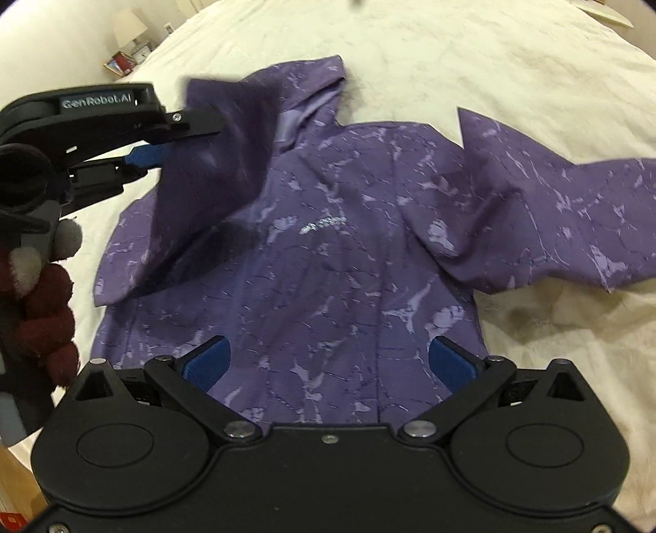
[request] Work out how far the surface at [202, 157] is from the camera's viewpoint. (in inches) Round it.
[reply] roughly 9 inches
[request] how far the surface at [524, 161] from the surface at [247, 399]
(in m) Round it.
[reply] roughly 0.30 metres
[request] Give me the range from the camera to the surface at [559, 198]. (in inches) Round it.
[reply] roughly 8 inches
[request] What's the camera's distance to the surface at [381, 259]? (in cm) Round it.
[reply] roughly 25 centimetres
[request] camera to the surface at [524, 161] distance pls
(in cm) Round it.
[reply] roughly 20 centimetres
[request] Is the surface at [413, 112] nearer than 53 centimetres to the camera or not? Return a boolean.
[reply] true
